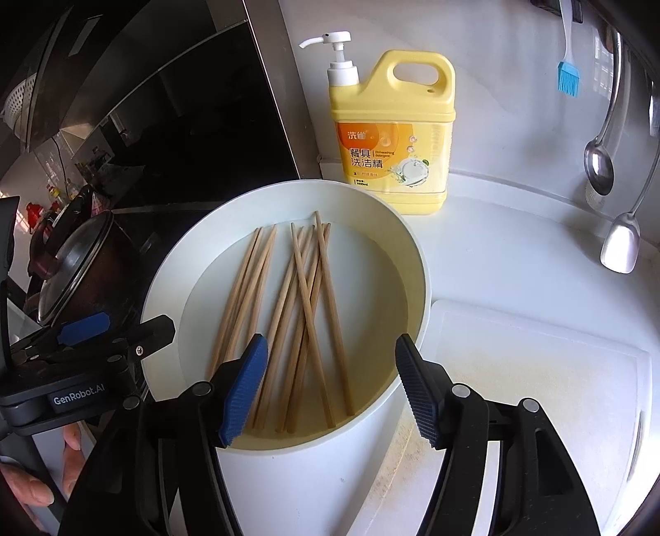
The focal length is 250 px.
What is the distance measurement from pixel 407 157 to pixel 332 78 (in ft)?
0.406

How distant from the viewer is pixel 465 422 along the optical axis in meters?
0.057

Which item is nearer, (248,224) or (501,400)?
(501,400)

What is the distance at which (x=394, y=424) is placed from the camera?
19.4cm

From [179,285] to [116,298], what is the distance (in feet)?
0.291

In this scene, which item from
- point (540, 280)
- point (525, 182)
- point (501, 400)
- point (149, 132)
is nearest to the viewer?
point (501, 400)

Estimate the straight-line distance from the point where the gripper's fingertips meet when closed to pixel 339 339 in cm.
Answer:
10.0

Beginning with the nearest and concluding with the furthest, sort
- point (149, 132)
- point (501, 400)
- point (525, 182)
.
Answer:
point (501, 400) → point (525, 182) → point (149, 132)

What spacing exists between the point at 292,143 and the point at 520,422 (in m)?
0.359

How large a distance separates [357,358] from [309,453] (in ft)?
0.339

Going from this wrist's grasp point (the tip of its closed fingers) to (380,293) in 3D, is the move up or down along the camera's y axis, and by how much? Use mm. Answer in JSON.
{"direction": "up", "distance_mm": 24}

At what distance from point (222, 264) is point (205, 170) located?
0.197 meters

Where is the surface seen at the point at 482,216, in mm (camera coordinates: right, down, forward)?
(220, -96, 316)

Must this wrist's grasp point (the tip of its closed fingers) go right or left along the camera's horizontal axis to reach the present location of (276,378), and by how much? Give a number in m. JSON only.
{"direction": "left", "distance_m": 0.052}

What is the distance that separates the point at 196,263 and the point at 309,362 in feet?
0.657

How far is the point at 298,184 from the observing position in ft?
0.950

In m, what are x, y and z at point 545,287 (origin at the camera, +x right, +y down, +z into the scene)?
(0.266, 0.008, 0.233)

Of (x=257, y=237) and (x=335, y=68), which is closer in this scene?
(x=335, y=68)

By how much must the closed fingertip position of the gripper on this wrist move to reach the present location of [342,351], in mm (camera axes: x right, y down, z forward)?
(9, 26, 92)

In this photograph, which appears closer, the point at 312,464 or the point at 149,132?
the point at 312,464

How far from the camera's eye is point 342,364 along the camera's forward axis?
21.4cm

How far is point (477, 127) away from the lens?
0.256 m

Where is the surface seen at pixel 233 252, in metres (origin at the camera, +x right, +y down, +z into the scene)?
(-0.131, -0.039, 0.320)

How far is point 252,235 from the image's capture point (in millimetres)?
331

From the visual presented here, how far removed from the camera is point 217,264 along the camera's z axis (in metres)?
0.314

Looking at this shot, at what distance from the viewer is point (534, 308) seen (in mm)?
224

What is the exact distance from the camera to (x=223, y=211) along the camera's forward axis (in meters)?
0.296
